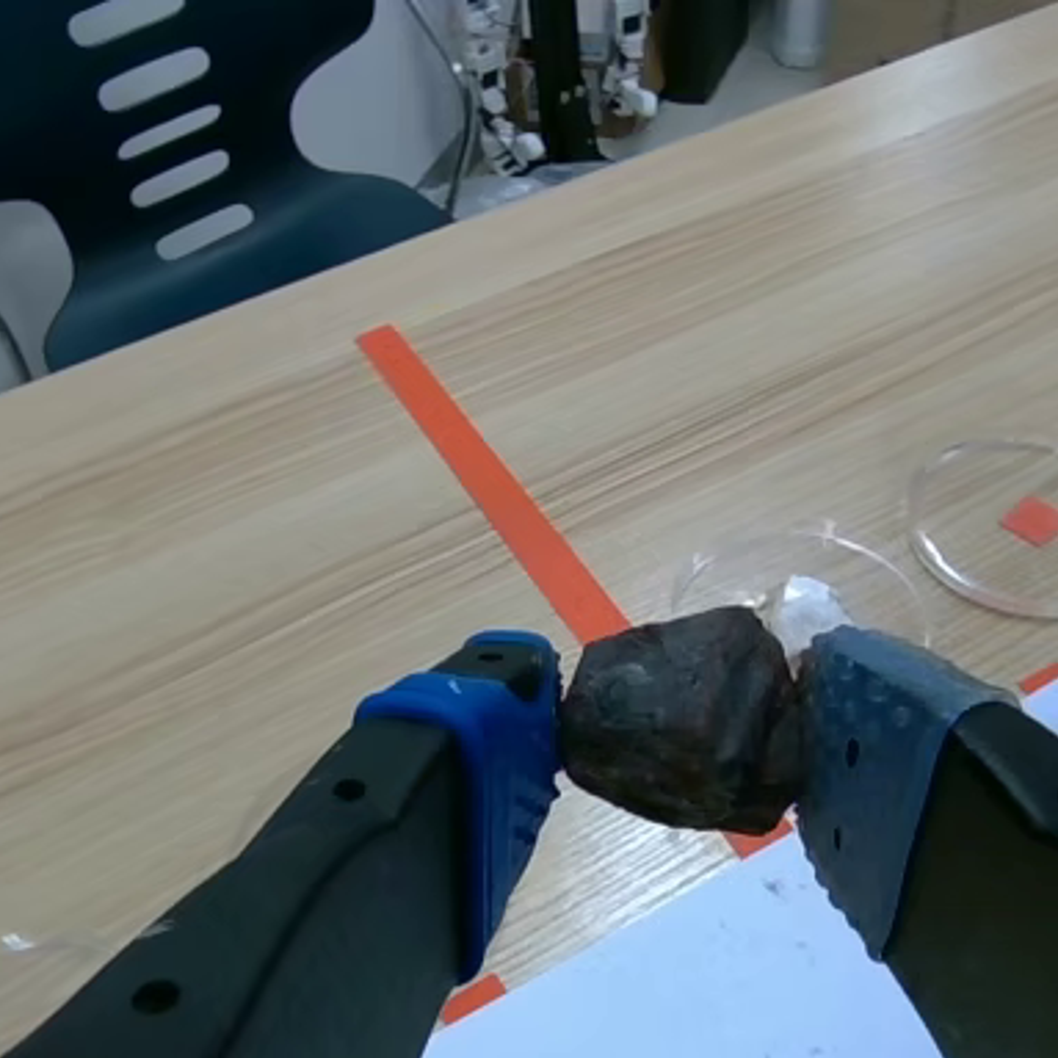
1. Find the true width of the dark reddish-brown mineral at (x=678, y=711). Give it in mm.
28
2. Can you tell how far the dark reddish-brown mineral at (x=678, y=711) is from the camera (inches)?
4.8
